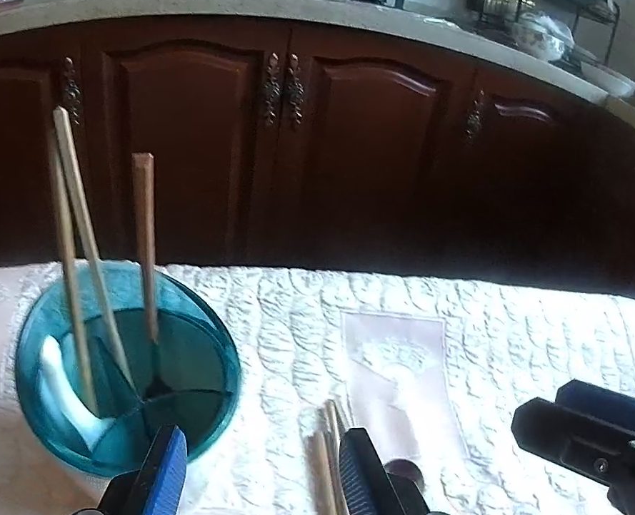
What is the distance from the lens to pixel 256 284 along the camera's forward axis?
1.242 feet

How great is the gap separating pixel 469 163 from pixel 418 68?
10.53 inches

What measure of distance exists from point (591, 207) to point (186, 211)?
3.267 feet

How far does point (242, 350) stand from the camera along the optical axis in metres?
0.36

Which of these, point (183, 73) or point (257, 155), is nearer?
point (183, 73)

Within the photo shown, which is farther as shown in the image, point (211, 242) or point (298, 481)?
point (211, 242)

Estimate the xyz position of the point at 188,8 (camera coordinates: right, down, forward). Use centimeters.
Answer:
(-21.1, -46.5, 68.7)

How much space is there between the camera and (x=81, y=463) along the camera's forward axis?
16.3 cm

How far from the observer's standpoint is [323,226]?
1.04 meters

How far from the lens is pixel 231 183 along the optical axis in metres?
0.94

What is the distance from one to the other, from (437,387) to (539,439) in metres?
0.26

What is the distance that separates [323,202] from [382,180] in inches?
5.68

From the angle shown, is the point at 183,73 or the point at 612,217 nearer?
the point at 183,73

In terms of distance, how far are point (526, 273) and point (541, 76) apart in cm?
60.0

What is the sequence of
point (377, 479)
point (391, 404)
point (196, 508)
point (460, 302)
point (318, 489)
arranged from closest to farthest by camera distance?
1. point (377, 479)
2. point (196, 508)
3. point (318, 489)
4. point (391, 404)
5. point (460, 302)

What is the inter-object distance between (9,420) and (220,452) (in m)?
0.17

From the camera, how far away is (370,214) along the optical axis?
1040 mm

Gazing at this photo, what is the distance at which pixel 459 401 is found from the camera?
37.1 centimetres

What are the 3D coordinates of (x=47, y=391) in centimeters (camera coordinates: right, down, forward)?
(-14.2, 6.6, 19.2)

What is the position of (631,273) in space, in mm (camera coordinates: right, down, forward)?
(748, -2, 855)

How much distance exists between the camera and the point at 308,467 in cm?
29.9

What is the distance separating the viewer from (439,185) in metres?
1.02

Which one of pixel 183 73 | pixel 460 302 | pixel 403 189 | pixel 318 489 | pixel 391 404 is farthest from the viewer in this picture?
pixel 403 189
